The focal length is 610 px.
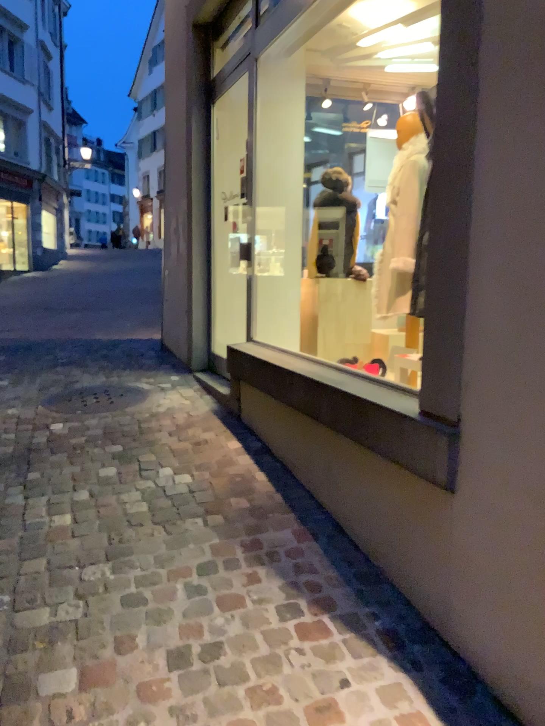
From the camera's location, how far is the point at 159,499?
2684 millimetres

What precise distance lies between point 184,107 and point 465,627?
436 centimetres

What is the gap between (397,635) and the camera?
1817 mm

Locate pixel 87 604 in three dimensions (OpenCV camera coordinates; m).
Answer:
(-0.59, 0.81, 1.96)

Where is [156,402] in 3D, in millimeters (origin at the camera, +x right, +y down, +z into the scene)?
(-760, 315, 4004)

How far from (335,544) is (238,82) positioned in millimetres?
3053

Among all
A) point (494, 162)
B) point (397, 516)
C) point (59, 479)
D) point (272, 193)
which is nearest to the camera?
point (494, 162)

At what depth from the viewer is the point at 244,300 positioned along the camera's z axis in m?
3.99

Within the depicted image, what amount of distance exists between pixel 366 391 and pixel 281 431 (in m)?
0.94

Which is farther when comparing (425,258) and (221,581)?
(221,581)

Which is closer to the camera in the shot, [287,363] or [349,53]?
[287,363]

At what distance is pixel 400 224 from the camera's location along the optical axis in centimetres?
360

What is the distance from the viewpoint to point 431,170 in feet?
5.84

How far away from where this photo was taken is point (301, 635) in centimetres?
181

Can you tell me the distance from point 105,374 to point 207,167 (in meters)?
1.81

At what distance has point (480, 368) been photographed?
1615mm

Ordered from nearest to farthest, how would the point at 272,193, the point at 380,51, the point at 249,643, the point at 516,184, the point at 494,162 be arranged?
1. the point at 516,184
2. the point at 494,162
3. the point at 249,643
4. the point at 272,193
5. the point at 380,51

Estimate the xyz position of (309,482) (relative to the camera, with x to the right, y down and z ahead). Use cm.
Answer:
(17, 57, 273)

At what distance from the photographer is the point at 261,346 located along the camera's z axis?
136 inches

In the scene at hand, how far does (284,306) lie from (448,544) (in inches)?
81.7

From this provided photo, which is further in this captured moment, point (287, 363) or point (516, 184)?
point (287, 363)

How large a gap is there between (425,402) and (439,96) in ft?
2.95

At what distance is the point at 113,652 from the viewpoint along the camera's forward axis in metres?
1.77
